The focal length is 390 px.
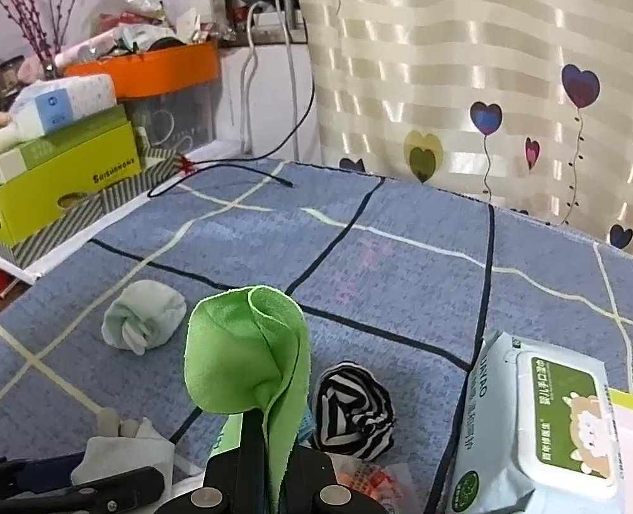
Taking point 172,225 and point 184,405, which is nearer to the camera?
point 184,405

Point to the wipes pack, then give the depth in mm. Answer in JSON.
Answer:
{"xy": [541, 458], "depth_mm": 139}

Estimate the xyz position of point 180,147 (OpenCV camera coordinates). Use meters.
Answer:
(-0.253, -0.219, 0.695)

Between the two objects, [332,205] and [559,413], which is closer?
[559,413]

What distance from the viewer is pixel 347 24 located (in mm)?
505

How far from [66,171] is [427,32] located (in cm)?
55.3

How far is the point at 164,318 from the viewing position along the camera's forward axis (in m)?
0.28

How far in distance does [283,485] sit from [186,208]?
1.470 feet

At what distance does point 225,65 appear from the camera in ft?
2.25

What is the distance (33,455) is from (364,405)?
233mm

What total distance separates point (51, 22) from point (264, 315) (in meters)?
0.96

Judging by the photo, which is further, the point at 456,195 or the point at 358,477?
the point at 456,195

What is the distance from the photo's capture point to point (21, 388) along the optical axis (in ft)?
0.77

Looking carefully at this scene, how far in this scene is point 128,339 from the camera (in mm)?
260

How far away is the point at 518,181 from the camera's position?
1.713ft

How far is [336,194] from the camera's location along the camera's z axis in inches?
20.12

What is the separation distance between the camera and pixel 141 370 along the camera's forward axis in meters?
0.26

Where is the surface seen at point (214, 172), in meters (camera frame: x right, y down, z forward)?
(-0.155, -0.136, 0.583)

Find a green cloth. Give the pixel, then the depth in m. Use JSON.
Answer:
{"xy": [248, 360], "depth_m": 0.109}
